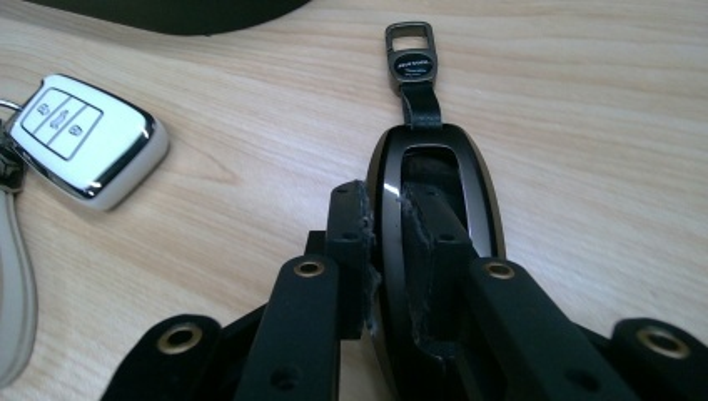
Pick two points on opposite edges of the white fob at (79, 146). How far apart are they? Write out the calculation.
Physical span ~ 3.9 cm
Edges: (53, 183), (117, 97)
Span in the image = sqrt((117 - 53)**2 + (183 - 97)**2) = 107 px
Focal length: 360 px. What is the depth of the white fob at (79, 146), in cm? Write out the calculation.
Depth = focal length * physical span / span in the image = 360 * 3.9 / 107 = 13.1 cm
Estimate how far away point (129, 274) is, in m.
0.123
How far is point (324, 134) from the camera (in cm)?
14.5
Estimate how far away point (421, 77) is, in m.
0.143
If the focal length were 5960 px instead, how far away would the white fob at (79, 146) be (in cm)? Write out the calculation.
Depth = focal length * physical span / span in the image = 5960 * 3.9 / 107 = 217.2 cm
